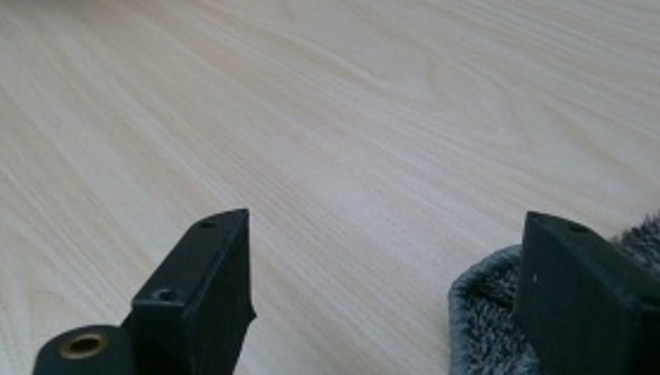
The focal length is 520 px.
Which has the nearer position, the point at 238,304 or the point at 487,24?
the point at 238,304

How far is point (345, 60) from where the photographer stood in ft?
0.793

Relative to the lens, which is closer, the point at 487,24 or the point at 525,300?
the point at 525,300

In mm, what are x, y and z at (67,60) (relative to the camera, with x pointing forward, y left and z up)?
(272, 137, 66)

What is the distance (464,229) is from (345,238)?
4.0 cm

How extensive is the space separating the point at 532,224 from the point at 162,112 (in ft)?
0.603

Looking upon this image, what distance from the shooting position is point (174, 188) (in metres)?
0.202

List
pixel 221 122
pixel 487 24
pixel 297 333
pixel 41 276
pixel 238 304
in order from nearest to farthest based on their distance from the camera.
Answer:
pixel 238 304, pixel 297 333, pixel 41 276, pixel 221 122, pixel 487 24

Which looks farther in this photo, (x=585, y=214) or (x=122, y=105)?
(x=122, y=105)

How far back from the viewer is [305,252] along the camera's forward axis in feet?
0.574

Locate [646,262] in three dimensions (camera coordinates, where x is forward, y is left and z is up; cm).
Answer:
(12.9, -8.0, -1.9)

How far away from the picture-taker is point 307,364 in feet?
0.489

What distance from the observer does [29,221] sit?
7.88 inches

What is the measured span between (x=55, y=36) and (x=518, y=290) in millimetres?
286

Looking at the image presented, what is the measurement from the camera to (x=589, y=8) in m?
0.245

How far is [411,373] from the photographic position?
144mm

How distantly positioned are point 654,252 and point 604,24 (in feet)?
0.476

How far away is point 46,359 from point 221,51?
21.7cm

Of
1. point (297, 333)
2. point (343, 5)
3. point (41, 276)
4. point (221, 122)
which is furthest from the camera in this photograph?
point (343, 5)

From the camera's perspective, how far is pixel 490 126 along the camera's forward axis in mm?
203

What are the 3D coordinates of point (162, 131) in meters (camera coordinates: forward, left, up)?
(0.225, 0.072, 0.024)

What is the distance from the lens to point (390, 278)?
0.164 meters

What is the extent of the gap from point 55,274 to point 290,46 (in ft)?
0.479
